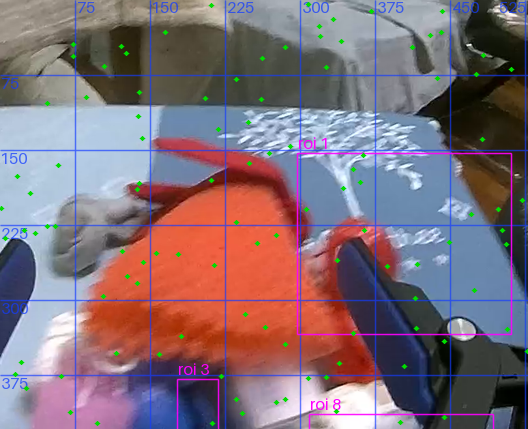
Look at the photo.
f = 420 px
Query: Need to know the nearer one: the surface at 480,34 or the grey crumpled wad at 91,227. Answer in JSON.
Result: {"answer": "grey crumpled wad at 91,227"}
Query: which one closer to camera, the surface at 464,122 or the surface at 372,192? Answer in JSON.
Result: {"answer": "surface at 372,192"}
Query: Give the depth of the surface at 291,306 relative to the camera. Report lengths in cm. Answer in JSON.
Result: {"answer_cm": 16.7}
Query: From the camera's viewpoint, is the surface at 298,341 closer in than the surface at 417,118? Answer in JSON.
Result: {"answer": true}
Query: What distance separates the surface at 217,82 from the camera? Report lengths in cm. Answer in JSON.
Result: {"answer_cm": 116.4}
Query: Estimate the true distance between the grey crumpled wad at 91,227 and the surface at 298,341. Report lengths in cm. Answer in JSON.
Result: {"answer_cm": 16.0}
